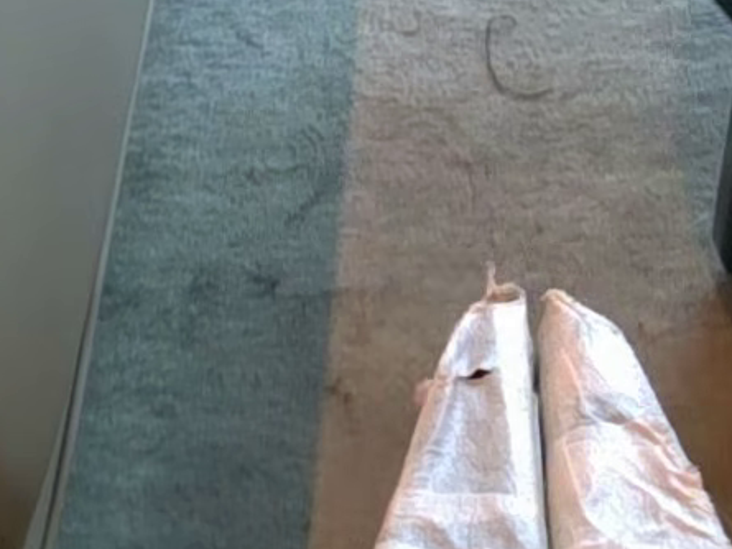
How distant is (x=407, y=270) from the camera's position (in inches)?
32.15

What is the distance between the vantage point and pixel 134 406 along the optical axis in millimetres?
769

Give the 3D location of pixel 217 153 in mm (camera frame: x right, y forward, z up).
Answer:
(-119, 885, 95)

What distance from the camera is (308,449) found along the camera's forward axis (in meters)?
0.745

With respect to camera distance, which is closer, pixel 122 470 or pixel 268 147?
pixel 122 470

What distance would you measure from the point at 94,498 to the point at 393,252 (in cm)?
28.6

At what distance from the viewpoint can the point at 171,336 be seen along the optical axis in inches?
31.43

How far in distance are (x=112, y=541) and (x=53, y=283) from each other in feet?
0.838

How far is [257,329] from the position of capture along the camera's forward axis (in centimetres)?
79.8

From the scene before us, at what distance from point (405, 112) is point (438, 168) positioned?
0.208ft

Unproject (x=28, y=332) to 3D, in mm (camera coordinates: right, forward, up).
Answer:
(-155, 501, -29)

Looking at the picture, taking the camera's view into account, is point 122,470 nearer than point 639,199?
Yes

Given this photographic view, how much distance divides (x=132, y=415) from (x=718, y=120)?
1.711 feet

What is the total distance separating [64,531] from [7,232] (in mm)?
313

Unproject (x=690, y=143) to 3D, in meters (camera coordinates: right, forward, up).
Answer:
(0.264, 0.865, 0.104)

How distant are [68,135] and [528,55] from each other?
484 millimetres

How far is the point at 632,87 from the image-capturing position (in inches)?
35.37

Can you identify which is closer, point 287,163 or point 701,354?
point 701,354

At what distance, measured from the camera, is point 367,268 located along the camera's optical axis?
820 millimetres

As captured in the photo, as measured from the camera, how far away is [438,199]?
2.787 feet

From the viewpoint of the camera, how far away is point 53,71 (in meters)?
0.534
